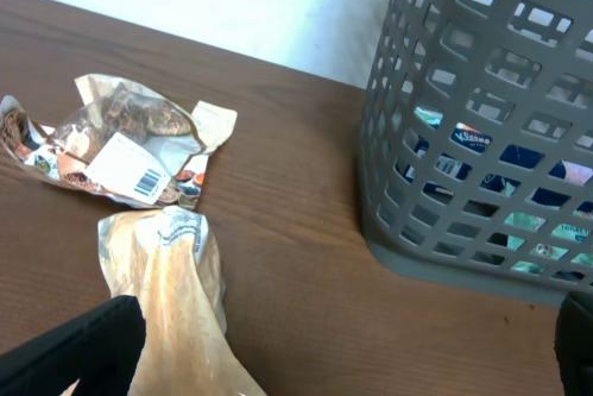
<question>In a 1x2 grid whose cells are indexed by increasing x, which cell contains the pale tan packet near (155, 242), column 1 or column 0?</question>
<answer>column 0</answer>
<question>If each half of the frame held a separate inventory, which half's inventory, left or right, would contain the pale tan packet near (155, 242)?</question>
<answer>left</answer>
